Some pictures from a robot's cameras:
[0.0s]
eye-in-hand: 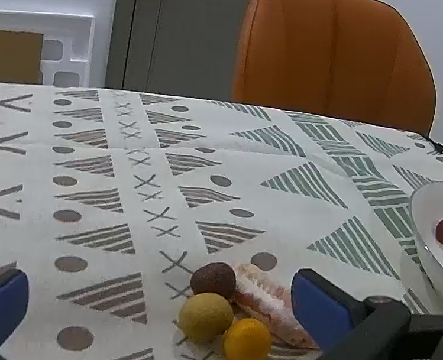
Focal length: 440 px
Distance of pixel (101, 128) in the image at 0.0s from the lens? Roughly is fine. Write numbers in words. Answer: three hundred ninety-nine millimetres
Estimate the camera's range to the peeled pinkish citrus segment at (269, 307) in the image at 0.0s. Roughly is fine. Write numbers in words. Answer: two hundred forty-three millimetres
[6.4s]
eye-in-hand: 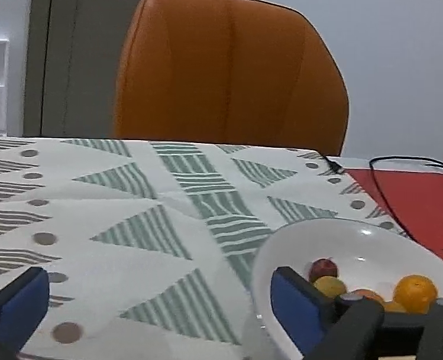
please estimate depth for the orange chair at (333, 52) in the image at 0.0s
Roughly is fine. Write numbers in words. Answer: eight hundred sixteen millimetres
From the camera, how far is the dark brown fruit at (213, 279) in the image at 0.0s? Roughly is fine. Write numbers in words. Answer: two hundred forty-three millimetres
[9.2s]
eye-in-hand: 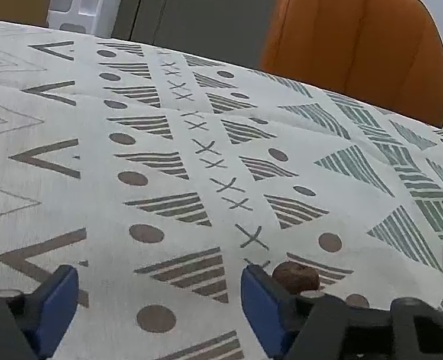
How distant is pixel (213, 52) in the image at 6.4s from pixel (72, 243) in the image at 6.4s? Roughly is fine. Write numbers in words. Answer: five hundred twenty-three millimetres
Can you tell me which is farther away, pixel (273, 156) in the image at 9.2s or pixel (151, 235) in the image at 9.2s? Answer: pixel (273, 156) in the image at 9.2s
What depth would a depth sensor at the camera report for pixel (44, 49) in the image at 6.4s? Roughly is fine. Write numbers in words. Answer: one thousand four hundred eighty-one millimetres
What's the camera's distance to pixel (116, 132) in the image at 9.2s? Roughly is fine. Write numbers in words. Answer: three hundred two millimetres
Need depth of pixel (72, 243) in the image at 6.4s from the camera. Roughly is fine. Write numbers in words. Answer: three hundred twenty-two millimetres
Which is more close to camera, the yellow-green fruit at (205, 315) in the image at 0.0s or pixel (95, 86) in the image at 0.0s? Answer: the yellow-green fruit at (205, 315) in the image at 0.0s
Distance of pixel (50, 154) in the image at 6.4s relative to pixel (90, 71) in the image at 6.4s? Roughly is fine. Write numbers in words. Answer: one thousand two hundred sixty-seven millimetres
